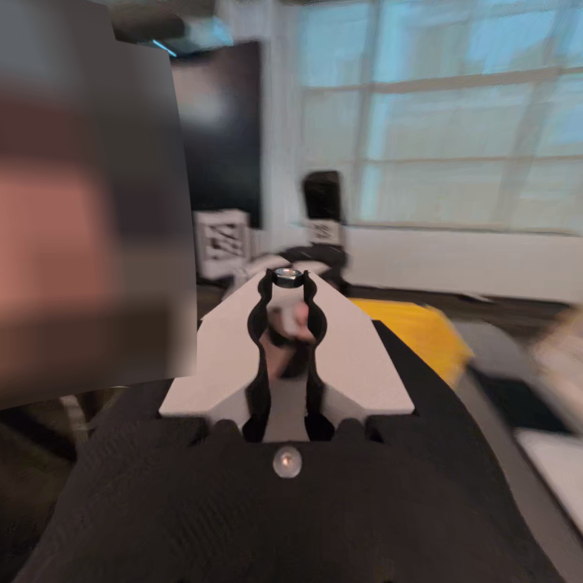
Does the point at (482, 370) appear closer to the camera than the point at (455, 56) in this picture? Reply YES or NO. YES
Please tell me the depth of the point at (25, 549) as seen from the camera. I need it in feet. Depth: 0.9 feet.
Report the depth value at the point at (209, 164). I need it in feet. It's roughly 5.0 feet from the lens.
